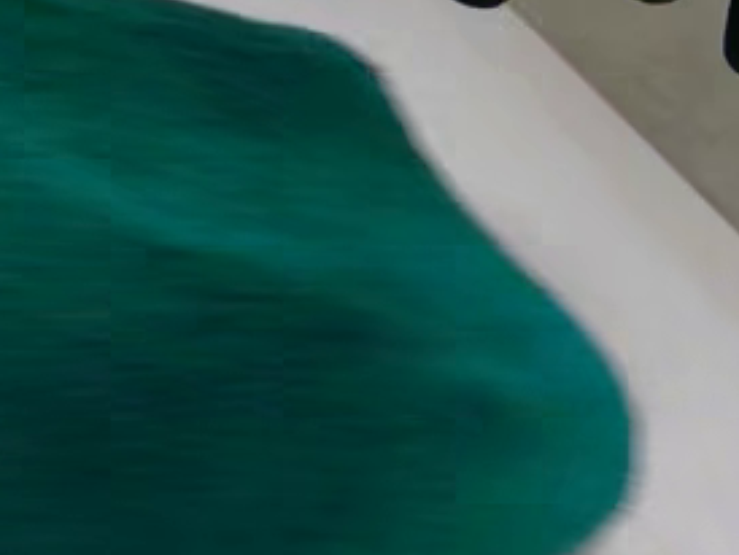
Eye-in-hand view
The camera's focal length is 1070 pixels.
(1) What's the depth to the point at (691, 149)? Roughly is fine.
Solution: 752 mm
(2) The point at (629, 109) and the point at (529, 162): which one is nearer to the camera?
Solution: the point at (529, 162)
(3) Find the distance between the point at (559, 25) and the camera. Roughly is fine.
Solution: 841 mm
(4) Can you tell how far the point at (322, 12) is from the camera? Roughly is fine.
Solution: 533 mm
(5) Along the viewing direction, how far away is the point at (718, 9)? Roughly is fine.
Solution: 745 mm
